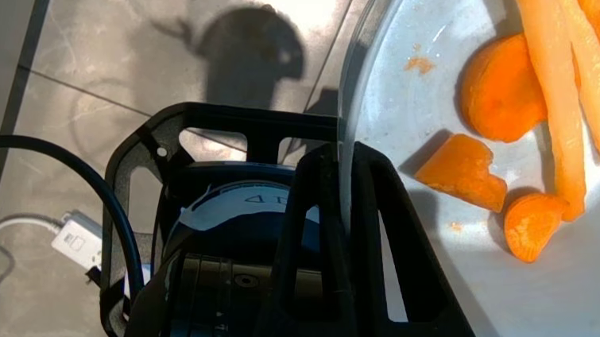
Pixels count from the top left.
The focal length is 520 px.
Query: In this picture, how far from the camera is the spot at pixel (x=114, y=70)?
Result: 27.4 in
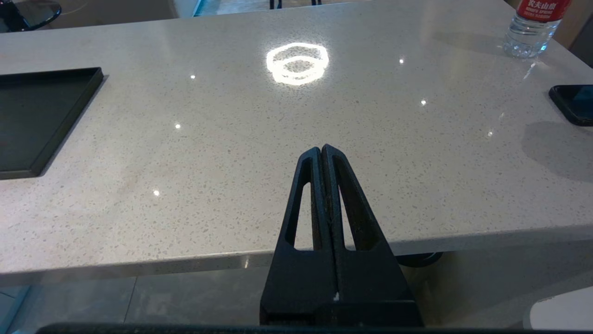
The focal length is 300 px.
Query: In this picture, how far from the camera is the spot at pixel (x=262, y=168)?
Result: 14.4 in
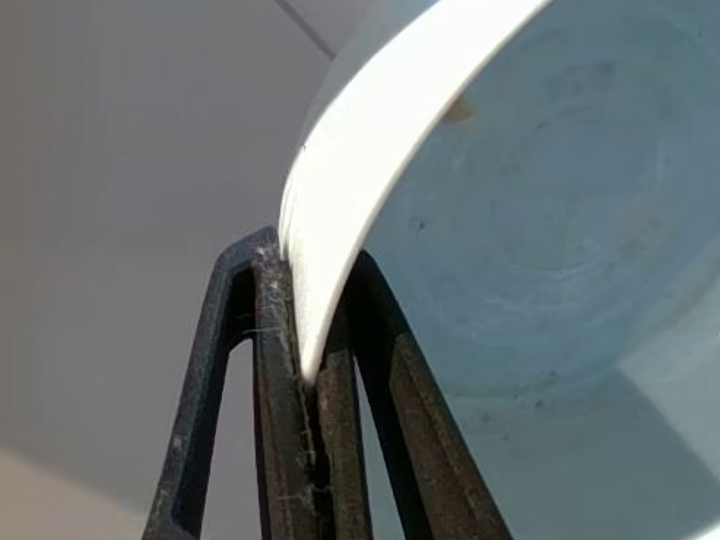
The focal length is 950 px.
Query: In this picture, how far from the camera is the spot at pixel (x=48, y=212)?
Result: 9.9 in
